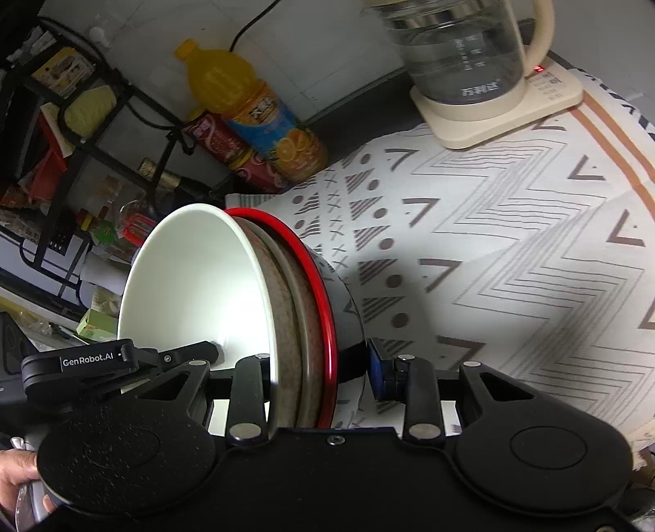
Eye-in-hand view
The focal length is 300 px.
Depth ordering question: the spot at (530, 248) in front of the spot at (358, 99) relative to the camera? Format: JSON

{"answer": true}

If you measured straight from the spot at (424, 15) to the spot at (344, 486) with a ruler, what would you get? Give it in m. Format: JSON

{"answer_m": 0.31}

Estimate the distance from the camera to the spot at (170, 270). Give it in m. Format: JSON

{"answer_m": 0.17}

